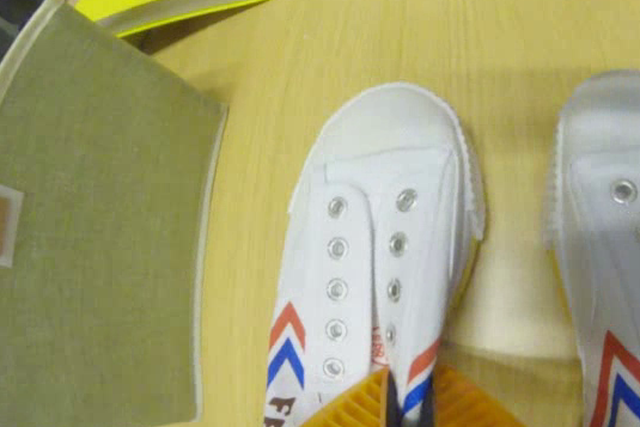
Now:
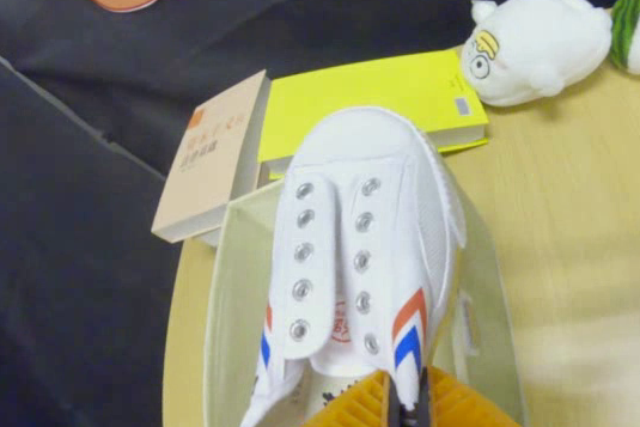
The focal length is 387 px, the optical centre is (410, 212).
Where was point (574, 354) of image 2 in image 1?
[247, 282]
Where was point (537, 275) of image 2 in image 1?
[242, 166]
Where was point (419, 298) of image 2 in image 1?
moved
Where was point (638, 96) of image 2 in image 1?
out of view
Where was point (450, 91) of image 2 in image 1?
out of view
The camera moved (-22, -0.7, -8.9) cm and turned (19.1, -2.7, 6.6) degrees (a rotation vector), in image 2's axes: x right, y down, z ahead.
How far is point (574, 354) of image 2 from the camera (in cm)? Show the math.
In image 1: (247, 282)
Lens distortion: too large to triangulate
Estimated depth ~ 28.4 cm
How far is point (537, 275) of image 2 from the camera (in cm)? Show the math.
In image 1: (242, 166)
Lens distortion: too large to triangulate
Estimated depth ~ 33.8 cm
